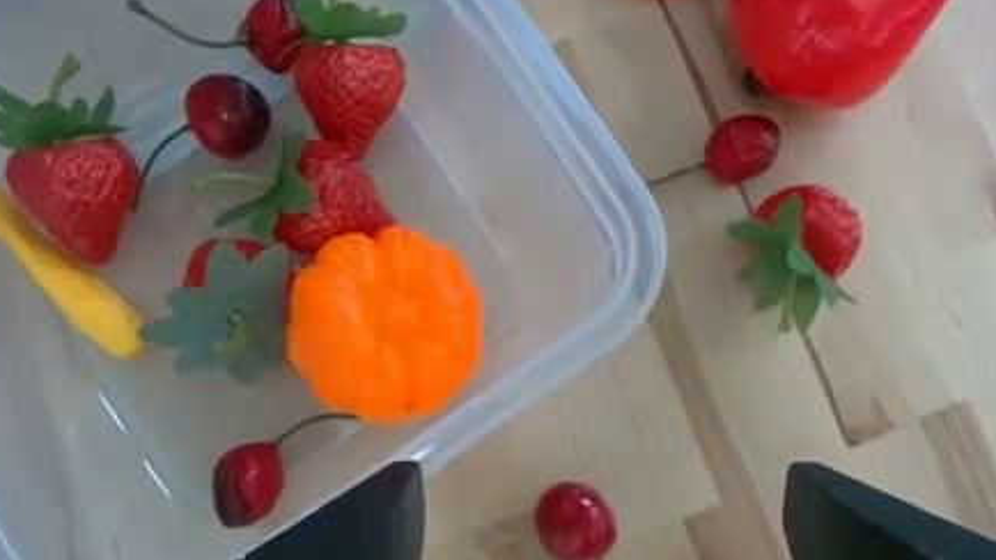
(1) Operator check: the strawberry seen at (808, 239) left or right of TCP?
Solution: Right.
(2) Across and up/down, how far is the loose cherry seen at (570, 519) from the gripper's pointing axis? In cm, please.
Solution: Left: 0.6 centimeters, down: 5.6 centimeters.
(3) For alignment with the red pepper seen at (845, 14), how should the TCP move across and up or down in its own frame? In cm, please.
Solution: Right: 6.9 centimeters, up: 7.5 centimeters.
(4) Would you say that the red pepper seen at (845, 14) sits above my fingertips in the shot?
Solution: Yes.
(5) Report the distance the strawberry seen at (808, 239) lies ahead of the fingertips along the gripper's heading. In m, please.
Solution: Around 0.116 meters.
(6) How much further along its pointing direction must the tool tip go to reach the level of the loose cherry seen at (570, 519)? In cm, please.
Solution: Around 8.2 centimeters.
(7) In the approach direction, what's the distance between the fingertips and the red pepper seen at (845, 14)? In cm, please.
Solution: Around 12.8 centimeters.
